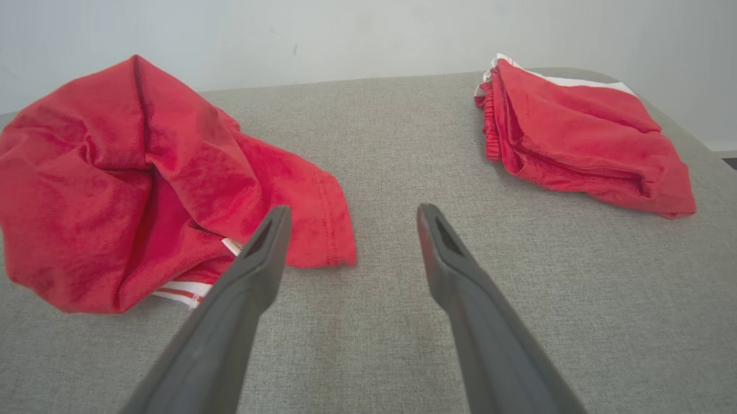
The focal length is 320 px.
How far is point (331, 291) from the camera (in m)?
0.205
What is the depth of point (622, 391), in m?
0.159
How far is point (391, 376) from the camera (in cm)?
17.3
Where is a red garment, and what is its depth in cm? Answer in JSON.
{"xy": [127, 179], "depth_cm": 19.6}
